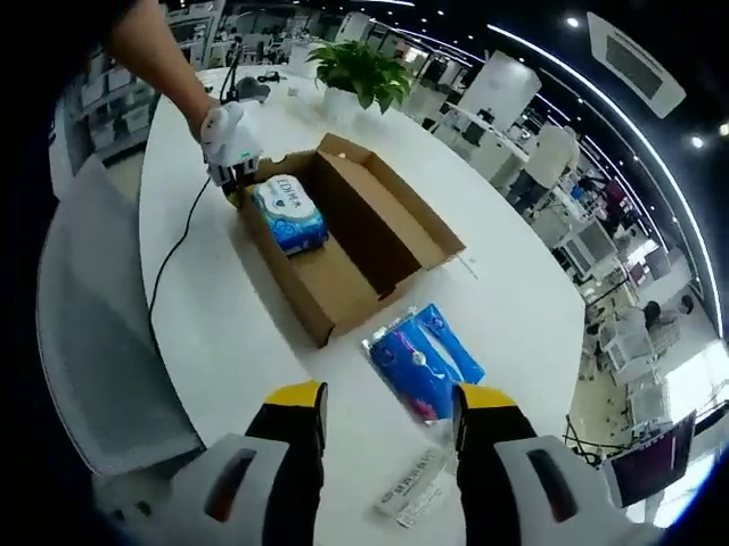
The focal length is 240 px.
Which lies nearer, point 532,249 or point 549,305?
point 549,305

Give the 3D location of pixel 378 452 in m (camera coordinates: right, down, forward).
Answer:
(-0.005, 0.216, 0.242)

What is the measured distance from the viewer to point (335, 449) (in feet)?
0.742

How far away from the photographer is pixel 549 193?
223.1cm

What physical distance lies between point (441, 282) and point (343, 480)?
0.371 metres

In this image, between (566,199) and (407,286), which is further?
(566,199)

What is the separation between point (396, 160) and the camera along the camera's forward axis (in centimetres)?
67.3

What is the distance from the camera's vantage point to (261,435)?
6.3cm

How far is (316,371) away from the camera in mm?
273

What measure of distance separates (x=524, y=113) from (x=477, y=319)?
6095 mm

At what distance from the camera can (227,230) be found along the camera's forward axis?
32.0cm

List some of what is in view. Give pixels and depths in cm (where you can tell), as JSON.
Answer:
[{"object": "potted plant", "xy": [359, 68]}, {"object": "grey chair", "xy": [104, 330]}, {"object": "black cable", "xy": [163, 265]}, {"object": "small white packet", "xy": [410, 484], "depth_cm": 22.6}, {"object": "brown shoe box", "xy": [342, 290], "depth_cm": 35.1}, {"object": "blue plastic pack", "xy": [422, 358], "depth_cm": 27.0}]

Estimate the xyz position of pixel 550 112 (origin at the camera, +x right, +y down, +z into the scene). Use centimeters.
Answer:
(390.4, -386.9, 353.8)

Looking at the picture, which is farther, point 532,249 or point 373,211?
point 532,249

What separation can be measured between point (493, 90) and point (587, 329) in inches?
195.76

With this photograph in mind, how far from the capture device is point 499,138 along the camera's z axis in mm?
2494

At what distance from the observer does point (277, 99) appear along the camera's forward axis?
26.28 inches

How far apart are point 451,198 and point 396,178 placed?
274 millimetres
